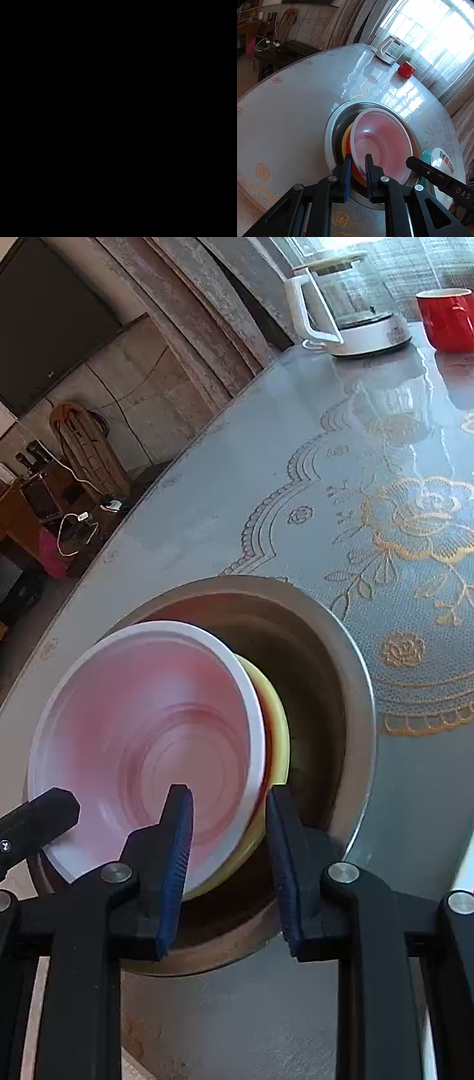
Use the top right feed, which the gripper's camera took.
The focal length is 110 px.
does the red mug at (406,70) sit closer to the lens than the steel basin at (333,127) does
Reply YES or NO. NO
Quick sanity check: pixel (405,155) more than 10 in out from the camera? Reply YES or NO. NO
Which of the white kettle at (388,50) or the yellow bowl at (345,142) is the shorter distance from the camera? the yellow bowl
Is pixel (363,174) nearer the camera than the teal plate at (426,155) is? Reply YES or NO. YES
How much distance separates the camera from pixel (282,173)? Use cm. 11.8 cm
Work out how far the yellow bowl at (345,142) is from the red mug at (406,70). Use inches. 23.2 in
